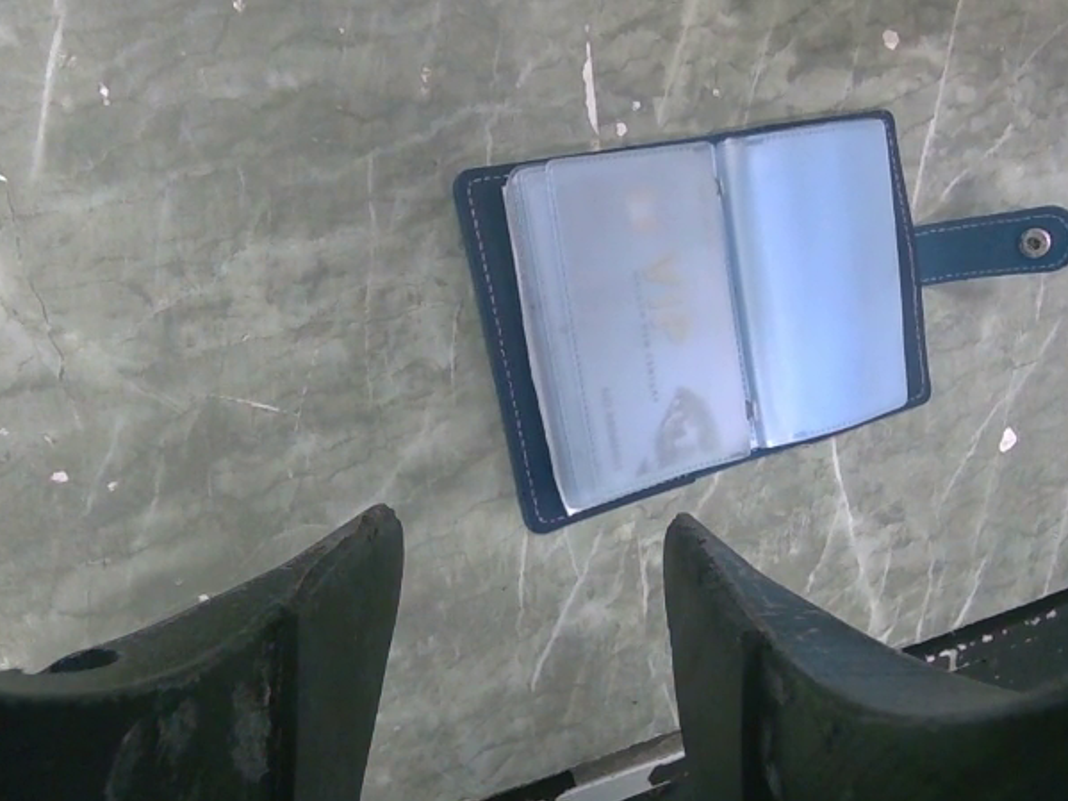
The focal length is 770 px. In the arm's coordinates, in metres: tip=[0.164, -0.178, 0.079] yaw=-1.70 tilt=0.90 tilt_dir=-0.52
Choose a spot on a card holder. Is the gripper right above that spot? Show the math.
Card holder: at (799, 364)
Going straight down, the gripper lands at: (429, 475)
Gap right in the picture: about 0.116 m
Gap up in the picture: about 0.031 m
Picture right, in the arm's axes = (cos(yaw), sin(yaw)) = (cos(-1.70), sin(-1.70)) = (-0.129, -0.992)
Picture up, in the arm's axes = (-sin(yaw), cos(yaw)) = (0.992, -0.129)
Move = gap right * picture right + gap up * picture up = 0.116 * (-0.129, -0.992) + 0.031 * (0.992, -0.129) = (0.016, -0.119) m
New position = tip + move = (0.164, -0.178) + (0.016, -0.119) = (0.180, -0.297) m
Length of the move = sqrt(0.016^2 + (-0.119)^2) = 0.120 m
Lined up (within 0.02 m)? 0.120 >= 0.02, so no
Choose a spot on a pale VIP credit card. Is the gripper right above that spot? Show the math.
Pale VIP credit card: at (635, 206)
Going straight down, the gripper lands at: (429, 475)
Gap right in the picture: about 0.055 m
Gap up in the picture: about 0.076 m
Picture right, in the arm's axes = (cos(yaw), sin(yaw)) = (cos(-1.70), sin(-1.70)) = (-0.129, -0.992)
Picture up, in the arm's axes = (-sin(yaw), cos(yaw)) = (0.992, -0.129)
Move = gap right * picture right + gap up * picture up = 0.055 * (-0.129, -0.992) + 0.076 * (0.992, -0.129) = (0.068, -0.064) m
New position = tip + move = (0.164, -0.178) + (0.068, -0.064) = (0.232, -0.242) m
Length of the move = sqrt(0.068^2 + (-0.064)^2) = 0.093 m
Lined up (within 0.02 m)? 0.093 >= 0.02, so no
